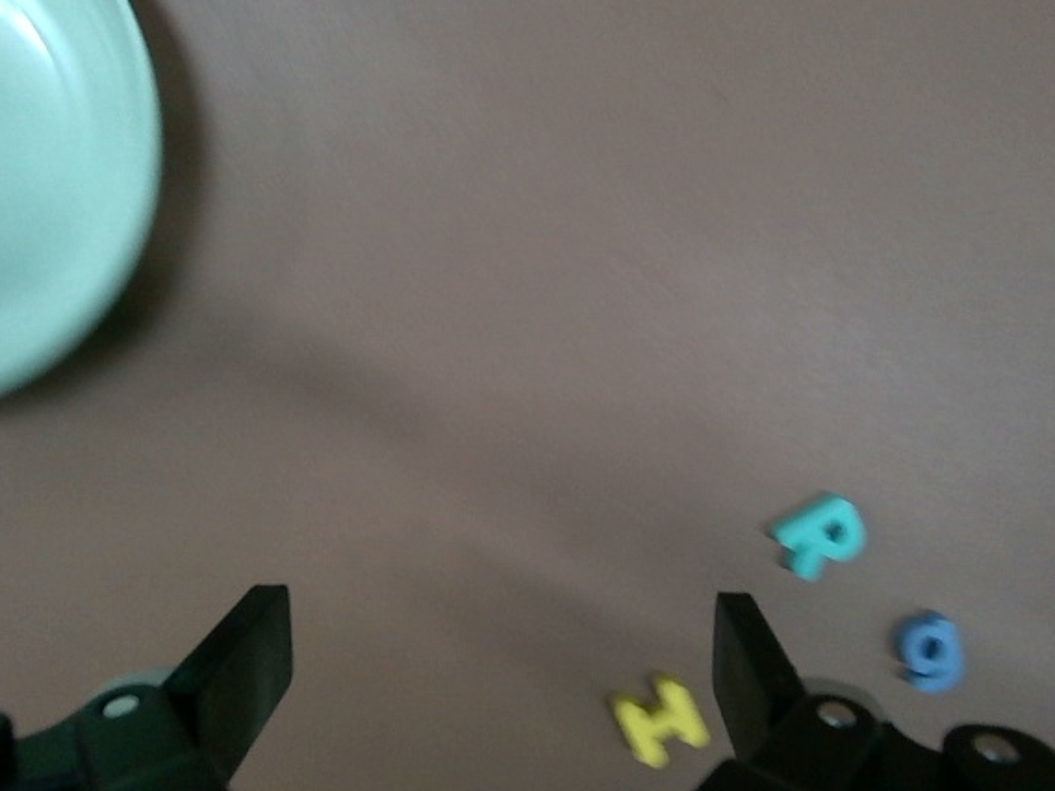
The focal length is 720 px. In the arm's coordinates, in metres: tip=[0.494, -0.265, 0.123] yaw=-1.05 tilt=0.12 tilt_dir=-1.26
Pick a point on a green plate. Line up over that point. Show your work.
Green plate: at (54, 106)
Going straight down, the gripper lands at: (486, 471)
Offset right in the image ≈ -0.149 m
Offset up in the image ≈ 0.142 m
Image right, in the arm's axes = (cos(yaw), sin(yaw)) = (cos(-1.05), sin(-1.05)) = (0.498, -0.867)
Image up, in the arm's axes = (-sin(yaw), cos(yaw)) = (0.867, 0.498)
Move = offset right × image right + offset up × image up = -0.149 × (0.498, -0.867) + 0.142 × (0.867, 0.498) = (0.049, 0.200) m
New position = tip + move = (0.494, -0.265) + (0.049, 0.200) = (0.543, -0.065) m
Length of the move = √(0.049² + 0.200²) = 0.206 m
Already lined up (within 0.02 m)? 0.206 ≥ 0.02, so no
